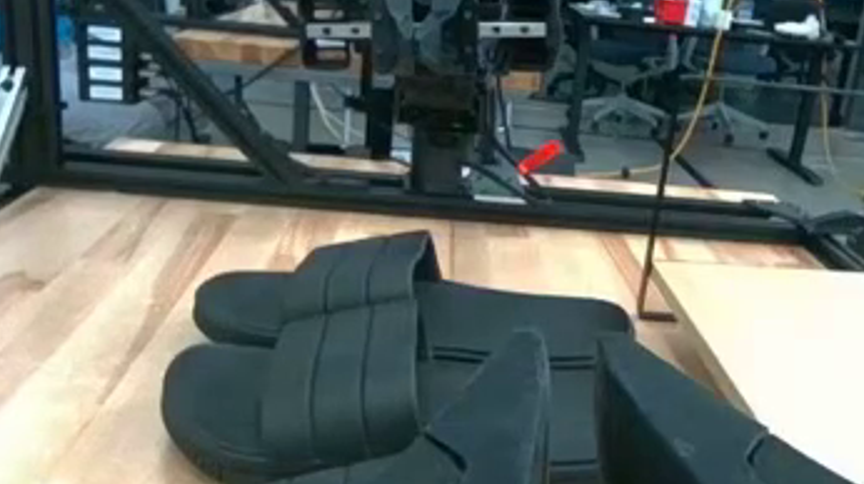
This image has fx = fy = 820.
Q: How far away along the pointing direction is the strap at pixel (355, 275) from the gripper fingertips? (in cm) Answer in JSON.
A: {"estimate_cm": 34.5}
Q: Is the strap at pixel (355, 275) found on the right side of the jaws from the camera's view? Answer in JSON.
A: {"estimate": false}
